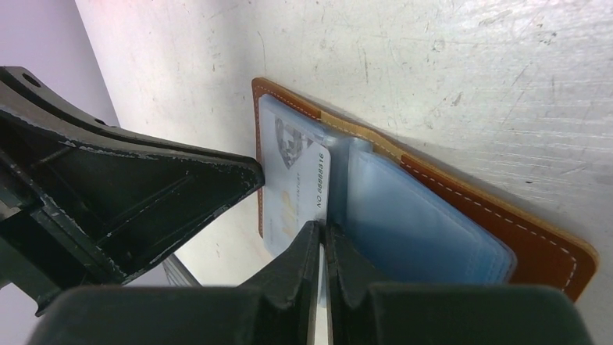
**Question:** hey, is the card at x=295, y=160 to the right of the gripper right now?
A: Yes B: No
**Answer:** B

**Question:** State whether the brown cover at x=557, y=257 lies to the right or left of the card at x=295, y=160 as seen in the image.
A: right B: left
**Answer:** A

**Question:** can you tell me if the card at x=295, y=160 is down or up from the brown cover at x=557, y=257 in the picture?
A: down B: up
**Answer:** B

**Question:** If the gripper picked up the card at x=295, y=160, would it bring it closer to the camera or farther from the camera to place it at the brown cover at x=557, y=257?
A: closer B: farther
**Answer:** A

